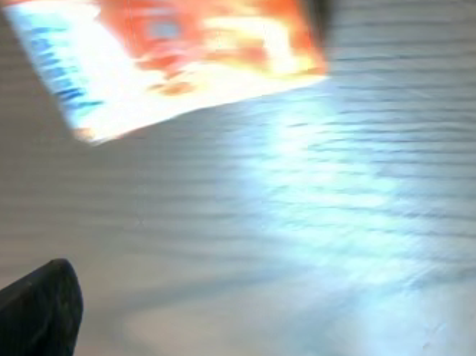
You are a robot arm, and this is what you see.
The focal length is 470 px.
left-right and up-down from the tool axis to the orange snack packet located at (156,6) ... left by 3.8 centimeters, up by 4.8 centimeters
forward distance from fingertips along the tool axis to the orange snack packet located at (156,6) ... 4.7 centimeters
